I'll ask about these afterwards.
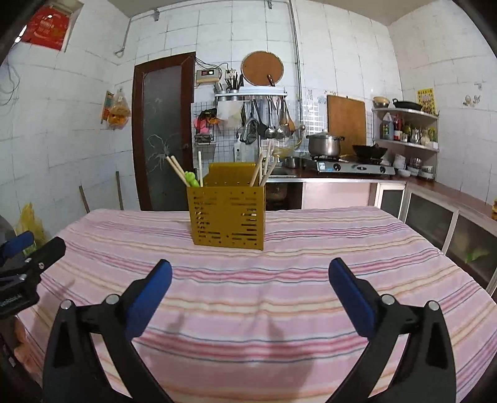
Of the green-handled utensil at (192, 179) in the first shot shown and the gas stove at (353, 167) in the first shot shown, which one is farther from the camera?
gas stove
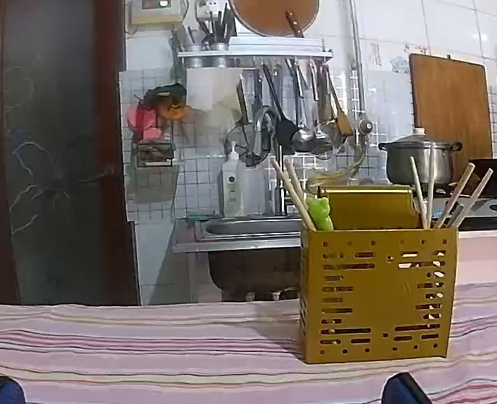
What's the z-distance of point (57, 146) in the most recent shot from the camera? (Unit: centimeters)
162.6
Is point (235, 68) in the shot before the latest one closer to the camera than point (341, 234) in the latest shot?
No.
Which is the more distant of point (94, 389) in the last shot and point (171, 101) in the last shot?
point (171, 101) in the last shot
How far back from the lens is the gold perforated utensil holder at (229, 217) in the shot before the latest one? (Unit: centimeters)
37.1
